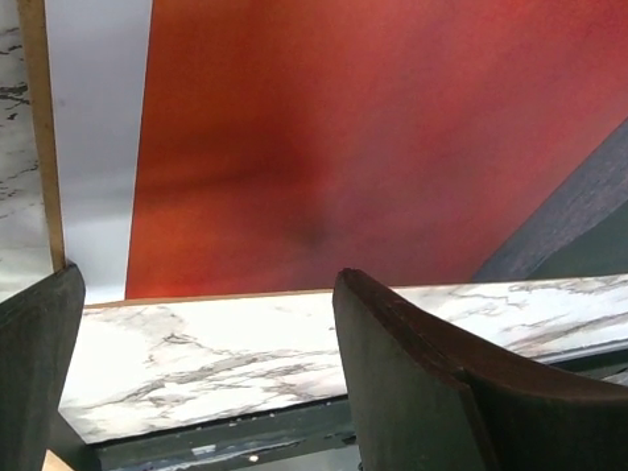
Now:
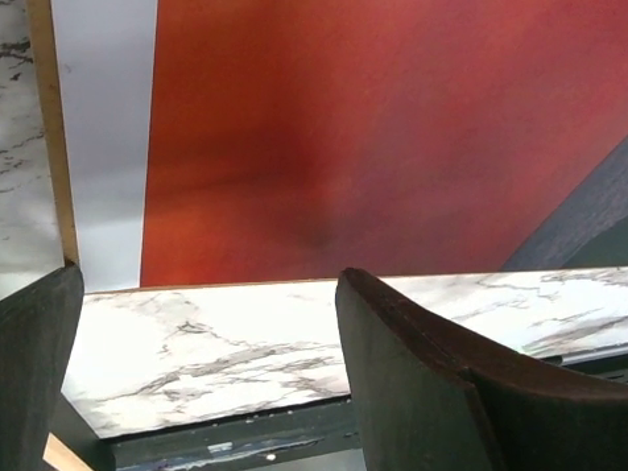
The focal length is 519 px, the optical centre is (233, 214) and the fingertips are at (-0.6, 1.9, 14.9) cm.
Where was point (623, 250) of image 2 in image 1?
[584, 262]
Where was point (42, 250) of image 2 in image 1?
[34, 269]
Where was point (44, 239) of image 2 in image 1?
[35, 260]
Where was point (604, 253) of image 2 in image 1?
[567, 265]
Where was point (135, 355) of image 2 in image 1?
[121, 365]
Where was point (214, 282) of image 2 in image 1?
[198, 297]
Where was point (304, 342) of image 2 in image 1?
[284, 350]
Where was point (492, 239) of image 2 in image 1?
[462, 254]
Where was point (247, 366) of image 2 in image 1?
[230, 373]
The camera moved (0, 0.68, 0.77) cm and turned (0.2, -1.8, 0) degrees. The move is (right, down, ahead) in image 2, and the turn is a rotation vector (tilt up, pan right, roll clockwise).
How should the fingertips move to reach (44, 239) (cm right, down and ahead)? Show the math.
In image 1: (35, 260)
Lens distortion: small
With the camera's turn undone = (35, 260) rotated by (-0.2, 1.8, 0) degrees = (53, 261)
Parallax in y = 261 - 239 = 22 px
Pixels from centre = 261 - 214 = 47 px
Depth = (focal length × move down - pixels from centre × move ahead) / parallax = (519 × 0.68 - 47 × 0.77) / 22 = (352.92 - 36.19) / 22 = 316.73 / 22 = 14.4 cm
Right of the camera = (x - centre x) × depth / focal length = (44 - 233) × 14.4 / 519 = -5.2 cm
Down from the camera = (y - centre y) × depth / focal length = (239 - 214) × 14.4 / 519 = 0.7 cm
Offset = (right, down, depth) - fingertips = (-5.2, 0.7, 14.4) - (-0.6, 1.9, 14.9) = (-4.6, -1.2, -0.5) cm
Between the fingers? maybe
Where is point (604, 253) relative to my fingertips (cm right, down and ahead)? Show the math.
In image 1: (567, 265)
Lens distortion: small
With the camera's turn undone = (567, 265) rotated by (-0.2, 1.8, 0) degrees = (591, 268)
Parallax in y = 268 - 253 = 15 px
Pixels from centre = 268 - 214 = 54 px
Depth = (focal length × move down - pixels from centre × move ahead) / parallax = (519 × 0.68 - 54 × 0.77) / 15 = (352.92 - 41.58) / 15 = 311.34 / 15 = 20.8 cm
Right of the camera ≈ 15.2 cm
Down from the camera ≈ 1.6 cm
Offset = (right, down, depth) - fingertips = (15.2, 1.6, 20.8) - (-0.6, 1.9, 14.9) = (15.8, -0.3, 5.9) cm
Between the fingers? no
